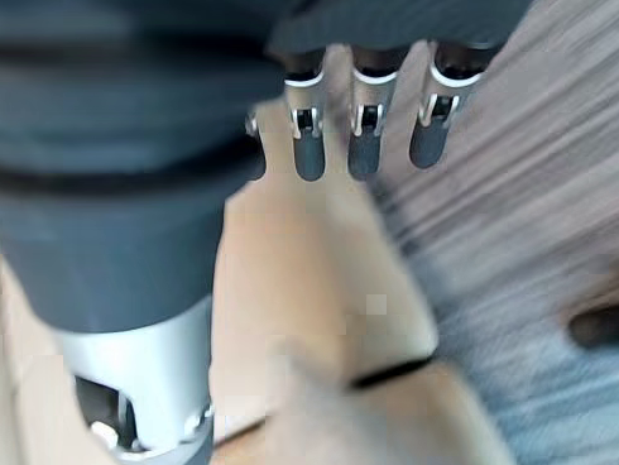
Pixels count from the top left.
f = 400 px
how far away is the point at (382, 84) from the camera in this shot
Report lengths in centimeters.
Answer: 14.5 centimetres
Measure the straight-line distance from the point at (494, 67) to the point at (18, 435). Report lengths in centimeters.
Answer: 95.1 centimetres
How far do you reckon the point at (566, 373) is from the point at (163, 373) in centimeters?
Answer: 66.1 centimetres
how far apart the point at (322, 33) and the point at (382, 84)
Report lengths in centimeters.
Answer: 7.1 centimetres
Does the point at (18, 435) lie beyond 40 centimetres of the camera? True or false?
Answer: true
What's the z-distance of the point at (322, 33) from the camera in centimeters?
Answer: 7.8 centimetres
what depth is the point at (163, 373) at
Report lengths in centimeters.
Answer: 6.4 centimetres
The point at (566, 373) or the point at (430, 129), farther from camera?
Answer: the point at (566, 373)
